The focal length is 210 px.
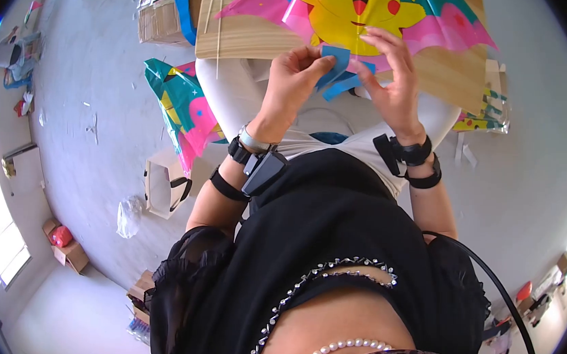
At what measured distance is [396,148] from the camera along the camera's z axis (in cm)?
29.9

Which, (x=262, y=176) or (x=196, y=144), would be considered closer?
(x=262, y=176)

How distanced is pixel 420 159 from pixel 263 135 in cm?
23.9

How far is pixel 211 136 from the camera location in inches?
29.70

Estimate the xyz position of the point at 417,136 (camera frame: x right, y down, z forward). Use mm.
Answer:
(200, -61, 262)

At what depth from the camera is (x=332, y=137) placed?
0.56 metres

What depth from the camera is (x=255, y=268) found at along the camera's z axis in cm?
19.3

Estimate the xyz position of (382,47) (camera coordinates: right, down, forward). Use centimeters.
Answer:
(12.5, -16.4, 20.5)

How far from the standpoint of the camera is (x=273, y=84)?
25.0 cm

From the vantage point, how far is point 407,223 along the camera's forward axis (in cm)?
23.8

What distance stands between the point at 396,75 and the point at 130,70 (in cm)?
152.3

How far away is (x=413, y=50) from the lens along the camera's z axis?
1.147 feet

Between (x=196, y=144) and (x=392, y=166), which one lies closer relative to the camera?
(x=392, y=166)

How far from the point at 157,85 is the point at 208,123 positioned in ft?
1.00

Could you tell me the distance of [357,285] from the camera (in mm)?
163

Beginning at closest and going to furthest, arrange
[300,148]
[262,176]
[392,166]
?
[262,176] → [392,166] → [300,148]

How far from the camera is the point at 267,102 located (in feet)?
0.84

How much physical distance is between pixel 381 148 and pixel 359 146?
0.20 m

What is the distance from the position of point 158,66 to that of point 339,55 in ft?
2.47

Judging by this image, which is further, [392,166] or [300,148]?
[300,148]

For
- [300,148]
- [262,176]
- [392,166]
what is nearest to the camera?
[262,176]

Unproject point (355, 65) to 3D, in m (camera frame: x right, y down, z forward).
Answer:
(0.096, -0.150, 0.241)

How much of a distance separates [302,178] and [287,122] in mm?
124
